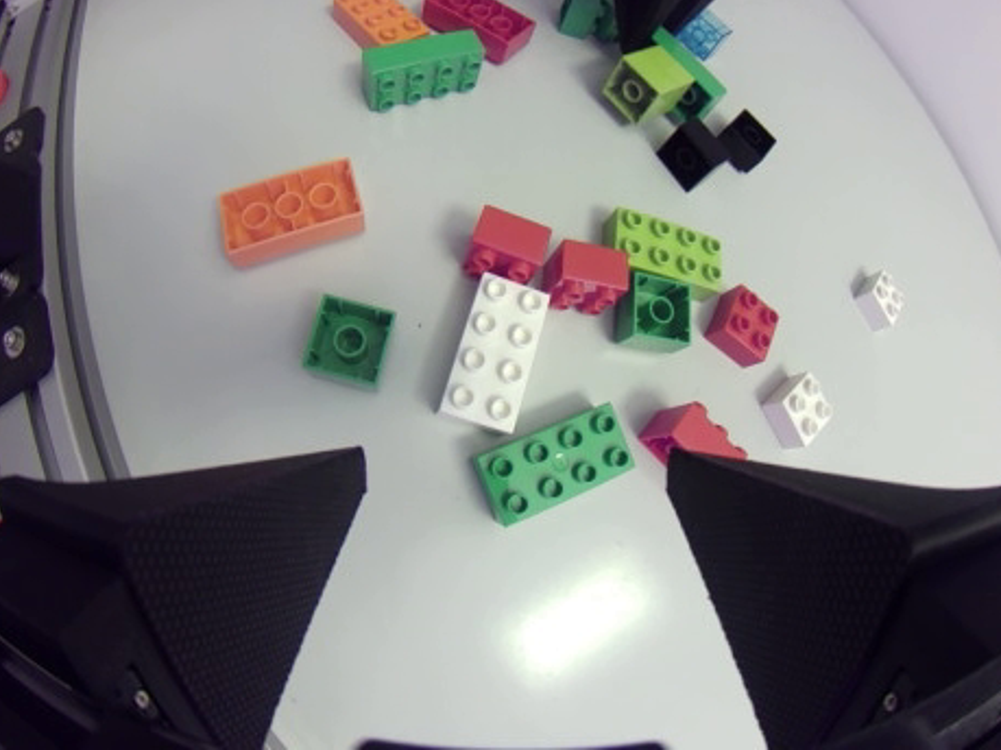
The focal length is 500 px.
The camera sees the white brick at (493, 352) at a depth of 20.5cm.
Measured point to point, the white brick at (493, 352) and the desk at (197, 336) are 13.6cm apart.
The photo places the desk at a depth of 19.0cm.
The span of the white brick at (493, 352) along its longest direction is 6.2cm.
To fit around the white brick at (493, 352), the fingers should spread 3.1cm.
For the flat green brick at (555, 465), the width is 3.1cm.
